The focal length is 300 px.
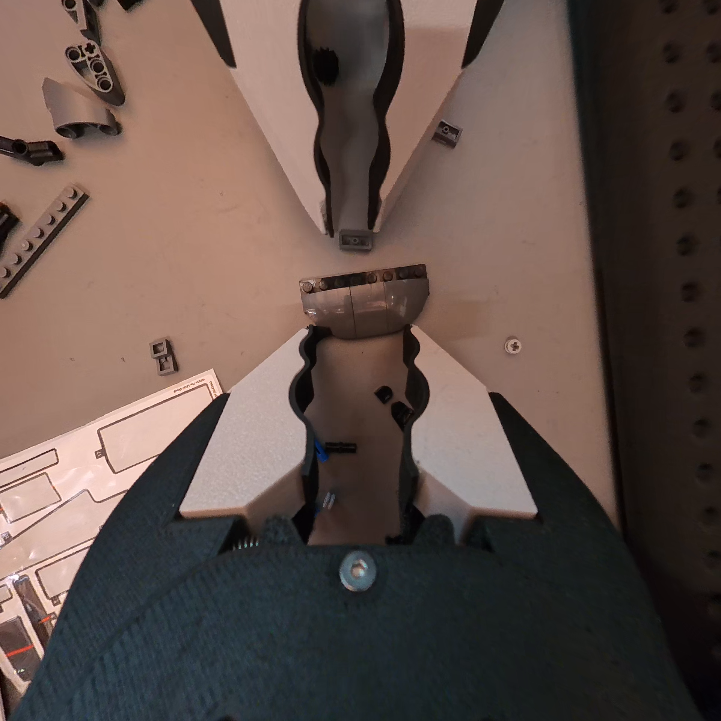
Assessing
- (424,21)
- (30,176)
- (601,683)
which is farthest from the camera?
(30,176)

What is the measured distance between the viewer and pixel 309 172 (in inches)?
4.32

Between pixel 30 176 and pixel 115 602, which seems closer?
pixel 115 602

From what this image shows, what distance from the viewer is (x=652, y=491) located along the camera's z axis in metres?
0.15

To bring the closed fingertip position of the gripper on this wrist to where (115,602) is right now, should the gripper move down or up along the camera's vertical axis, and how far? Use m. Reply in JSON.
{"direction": "down", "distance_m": 0.055}

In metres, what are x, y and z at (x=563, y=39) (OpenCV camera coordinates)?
(0.105, -0.167, 0.157)

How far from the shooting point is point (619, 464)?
16.6 cm

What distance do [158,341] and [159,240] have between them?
5.0cm

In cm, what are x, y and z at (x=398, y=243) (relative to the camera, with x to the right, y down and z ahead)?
(1.9, -6.0, 15.6)

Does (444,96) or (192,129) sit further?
(192,129)

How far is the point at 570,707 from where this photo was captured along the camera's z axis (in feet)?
0.12

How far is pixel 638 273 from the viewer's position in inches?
5.74

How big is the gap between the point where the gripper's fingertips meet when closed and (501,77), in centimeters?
14.9

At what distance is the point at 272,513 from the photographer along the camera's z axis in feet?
0.22

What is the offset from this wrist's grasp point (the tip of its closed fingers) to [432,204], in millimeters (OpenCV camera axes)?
(37, -65, 4)

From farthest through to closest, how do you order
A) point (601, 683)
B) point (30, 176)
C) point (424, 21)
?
point (30, 176), point (424, 21), point (601, 683)

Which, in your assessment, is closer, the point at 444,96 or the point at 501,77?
the point at 444,96

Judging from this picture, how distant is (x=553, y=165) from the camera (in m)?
0.16

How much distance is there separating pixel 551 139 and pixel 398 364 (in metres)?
0.14

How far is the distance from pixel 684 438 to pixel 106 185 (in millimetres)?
304

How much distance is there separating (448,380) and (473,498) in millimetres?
41

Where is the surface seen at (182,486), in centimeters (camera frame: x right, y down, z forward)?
(-3.9, 2.8, 6.6)

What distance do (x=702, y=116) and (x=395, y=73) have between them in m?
0.16

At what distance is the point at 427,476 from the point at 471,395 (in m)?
0.03

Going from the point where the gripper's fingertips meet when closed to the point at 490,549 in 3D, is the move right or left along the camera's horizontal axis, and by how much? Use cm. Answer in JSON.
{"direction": "right", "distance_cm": 2.4}

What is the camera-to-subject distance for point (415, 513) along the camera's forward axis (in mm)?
159

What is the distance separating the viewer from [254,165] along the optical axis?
15.0cm
